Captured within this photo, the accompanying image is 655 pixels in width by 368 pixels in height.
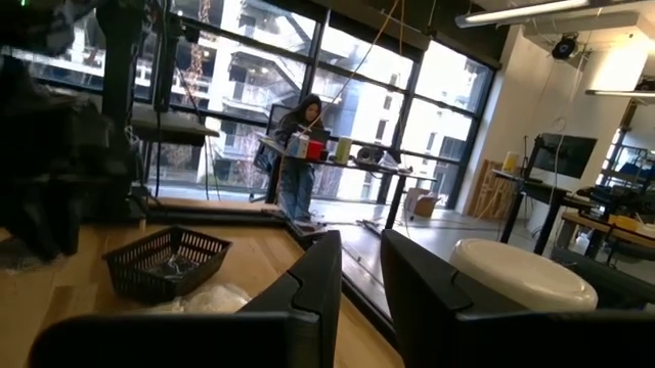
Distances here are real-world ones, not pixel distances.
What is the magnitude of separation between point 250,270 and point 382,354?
0.262m

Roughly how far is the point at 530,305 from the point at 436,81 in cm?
455.8

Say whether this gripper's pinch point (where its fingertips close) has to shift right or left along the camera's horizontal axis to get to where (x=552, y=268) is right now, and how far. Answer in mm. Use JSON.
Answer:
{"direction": "right", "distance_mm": 163}

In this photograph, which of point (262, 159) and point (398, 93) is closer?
point (262, 159)

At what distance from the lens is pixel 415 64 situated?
4170 mm

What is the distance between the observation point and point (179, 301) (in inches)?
16.92

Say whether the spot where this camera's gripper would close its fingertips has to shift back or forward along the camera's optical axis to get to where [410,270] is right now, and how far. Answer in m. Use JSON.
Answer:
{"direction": "back", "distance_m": 0.033}

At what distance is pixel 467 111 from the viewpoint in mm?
4691

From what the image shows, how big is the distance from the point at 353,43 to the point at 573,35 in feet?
9.149

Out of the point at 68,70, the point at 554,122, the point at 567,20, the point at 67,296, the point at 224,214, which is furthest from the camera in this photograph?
the point at 554,122

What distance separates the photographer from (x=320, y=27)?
11.684 ft

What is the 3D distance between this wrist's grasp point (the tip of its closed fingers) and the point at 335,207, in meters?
3.849

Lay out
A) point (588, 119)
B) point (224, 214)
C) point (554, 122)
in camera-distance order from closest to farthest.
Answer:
point (224, 214) < point (588, 119) < point (554, 122)

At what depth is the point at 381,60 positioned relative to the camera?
3.976 metres

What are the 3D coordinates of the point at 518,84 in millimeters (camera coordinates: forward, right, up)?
(4583, 2555, 1386)

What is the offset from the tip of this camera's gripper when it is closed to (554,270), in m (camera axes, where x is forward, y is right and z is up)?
(0.149, 0.162, -0.049)

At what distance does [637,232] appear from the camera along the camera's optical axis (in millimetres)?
2182

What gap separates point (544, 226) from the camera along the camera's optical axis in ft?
9.441

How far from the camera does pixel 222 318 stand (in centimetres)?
3.5

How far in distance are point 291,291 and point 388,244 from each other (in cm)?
3.8

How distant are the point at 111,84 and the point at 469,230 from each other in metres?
4.545

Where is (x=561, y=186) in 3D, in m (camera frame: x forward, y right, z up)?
(2.861, 1.970, -0.022)

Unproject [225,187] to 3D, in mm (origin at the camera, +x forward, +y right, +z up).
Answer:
(3484, -1138, -37)

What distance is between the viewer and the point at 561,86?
4638mm

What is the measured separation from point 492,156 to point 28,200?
5.159 meters

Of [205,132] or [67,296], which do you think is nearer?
[67,296]

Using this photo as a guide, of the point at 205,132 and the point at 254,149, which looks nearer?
the point at 205,132
